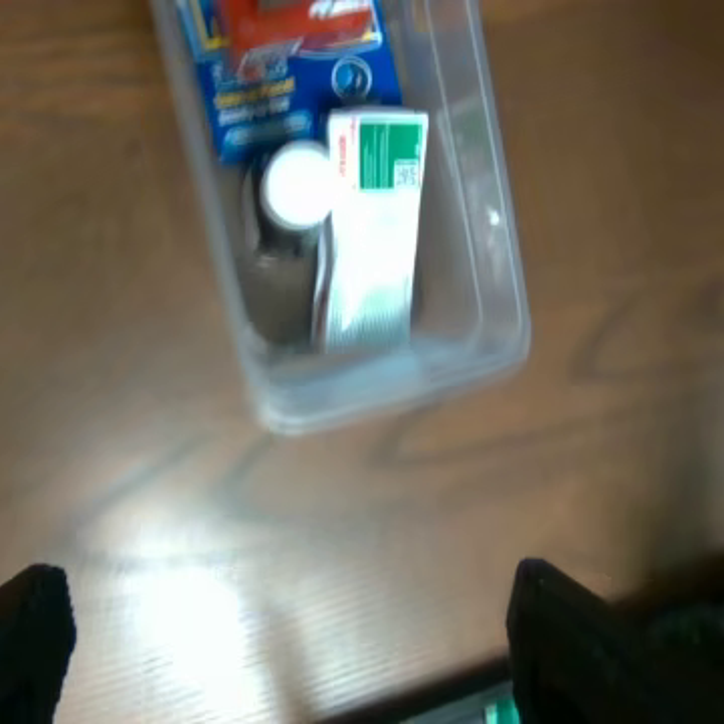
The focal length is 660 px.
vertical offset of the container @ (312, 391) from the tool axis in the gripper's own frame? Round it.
The gripper should go 3 inches down.
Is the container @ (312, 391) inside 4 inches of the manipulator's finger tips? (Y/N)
N.
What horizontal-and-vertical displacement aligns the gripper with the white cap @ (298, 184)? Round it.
Right by 0 inches; up by 1 inch.
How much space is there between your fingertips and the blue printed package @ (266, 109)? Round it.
11 inches.
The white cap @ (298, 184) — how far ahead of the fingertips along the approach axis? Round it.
7 inches.
